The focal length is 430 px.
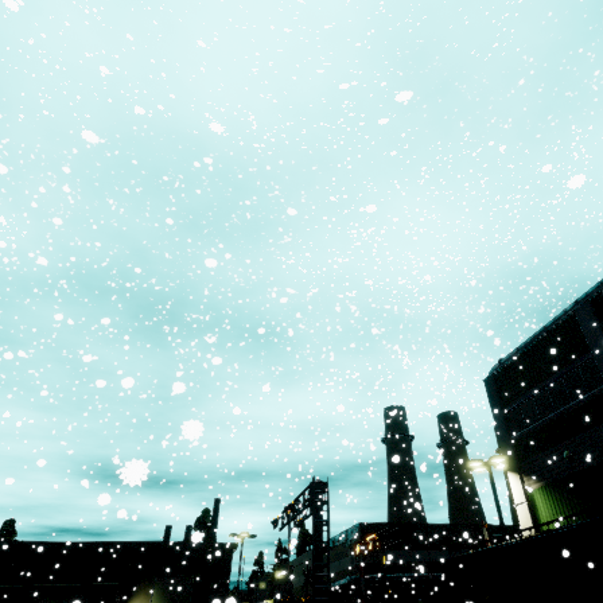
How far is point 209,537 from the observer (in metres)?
69.8

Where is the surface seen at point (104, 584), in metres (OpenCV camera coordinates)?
(-16.00, 23.52, 37.51)

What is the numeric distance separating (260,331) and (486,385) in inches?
851

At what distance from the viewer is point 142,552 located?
46.4 m

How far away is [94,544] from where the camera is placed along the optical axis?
148 feet

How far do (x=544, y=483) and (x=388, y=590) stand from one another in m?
22.2

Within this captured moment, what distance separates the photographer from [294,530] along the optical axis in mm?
15115

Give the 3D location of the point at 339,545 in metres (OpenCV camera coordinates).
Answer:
(4.44, 27.01, 46.90)

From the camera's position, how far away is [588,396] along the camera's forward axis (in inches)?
742

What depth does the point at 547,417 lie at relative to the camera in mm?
21093

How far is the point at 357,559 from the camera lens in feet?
137

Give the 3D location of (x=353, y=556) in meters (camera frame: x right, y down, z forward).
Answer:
(5.41, 25.85, 42.82)

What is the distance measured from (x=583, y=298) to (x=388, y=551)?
1286 inches

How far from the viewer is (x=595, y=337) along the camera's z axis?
18788mm

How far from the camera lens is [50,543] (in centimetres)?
4448

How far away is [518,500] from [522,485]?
836 mm
